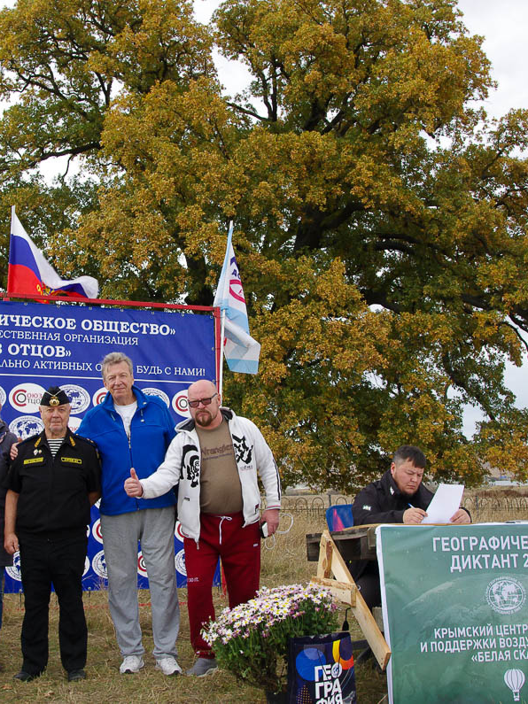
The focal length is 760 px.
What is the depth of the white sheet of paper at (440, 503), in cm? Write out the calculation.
Opposite edges: (455, 484), (435, 524)
Real span ≈ 25.1 cm
Span in pixels = √((455 − 435)² + (524 − 484)²) = 45 px
Distance from the camera = focal length × real span ÷ span in pixels = 760 × 25.1 ÷ 45 = 423.9 cm
